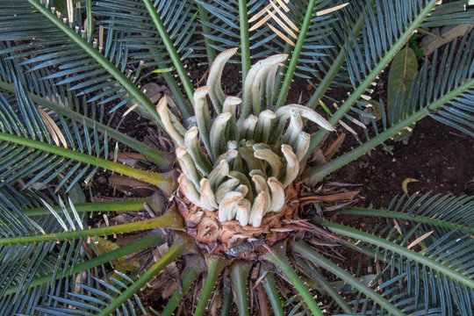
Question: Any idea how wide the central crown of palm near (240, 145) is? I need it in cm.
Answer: 25.4 centimetres.

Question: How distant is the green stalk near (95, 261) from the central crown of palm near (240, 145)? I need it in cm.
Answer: 32.9 centimetres.

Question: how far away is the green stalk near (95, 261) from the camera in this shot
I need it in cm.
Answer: 126.6 centimetres.

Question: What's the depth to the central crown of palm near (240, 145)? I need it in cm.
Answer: 118.9 centimetres.

